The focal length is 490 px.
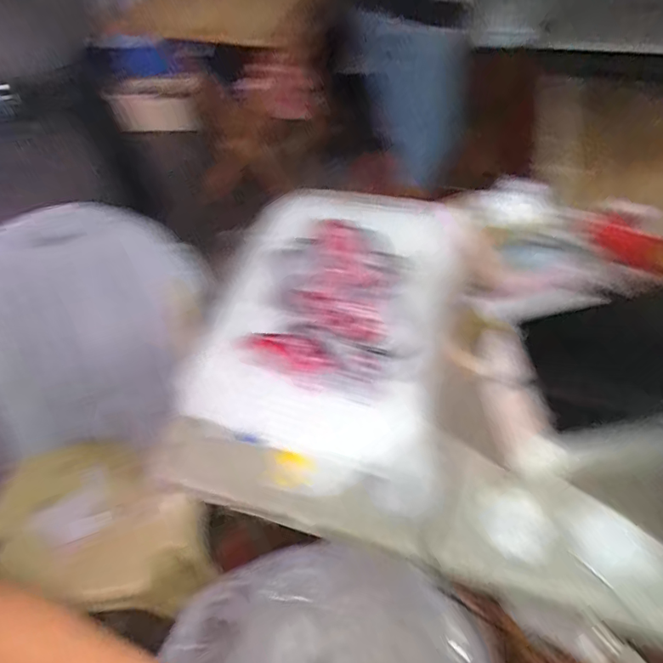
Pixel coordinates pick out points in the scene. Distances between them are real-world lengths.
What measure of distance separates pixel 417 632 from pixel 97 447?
66.9 cm

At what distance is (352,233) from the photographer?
33.88 inches

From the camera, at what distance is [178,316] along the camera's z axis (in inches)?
35.96

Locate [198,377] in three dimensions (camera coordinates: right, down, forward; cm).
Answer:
(-18.9, 6.6, 70.2)

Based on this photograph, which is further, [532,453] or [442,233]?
[442,233]

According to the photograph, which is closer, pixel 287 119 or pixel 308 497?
pixel 308 497

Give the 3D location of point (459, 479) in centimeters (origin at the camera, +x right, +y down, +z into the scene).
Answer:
(14.4, 16.7, 55.5)

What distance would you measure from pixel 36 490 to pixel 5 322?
13.19 inches

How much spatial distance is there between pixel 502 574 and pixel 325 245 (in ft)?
1.809

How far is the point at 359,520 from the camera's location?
1.843 feet

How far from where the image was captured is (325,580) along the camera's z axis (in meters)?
0.744

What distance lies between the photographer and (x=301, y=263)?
2.689 ft

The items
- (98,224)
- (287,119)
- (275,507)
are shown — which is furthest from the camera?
(287,119)

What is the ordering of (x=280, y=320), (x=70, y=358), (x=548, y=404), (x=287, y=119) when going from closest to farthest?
1. (x=548, y=404)
2. (x=280, y=320)
3. (x=70, y=358)
4. (x=287, y=119)

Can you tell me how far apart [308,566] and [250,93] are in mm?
2232

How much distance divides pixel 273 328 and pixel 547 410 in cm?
38.9

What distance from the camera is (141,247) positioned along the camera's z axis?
813 millimetres

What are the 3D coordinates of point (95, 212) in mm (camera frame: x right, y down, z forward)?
(-402, -202, 840)

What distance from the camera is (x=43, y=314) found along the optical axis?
953 mm

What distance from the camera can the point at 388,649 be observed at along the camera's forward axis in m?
0.836

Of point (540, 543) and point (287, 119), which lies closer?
point (540, 543)

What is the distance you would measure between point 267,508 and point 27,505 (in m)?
0.617

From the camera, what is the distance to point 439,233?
804mm
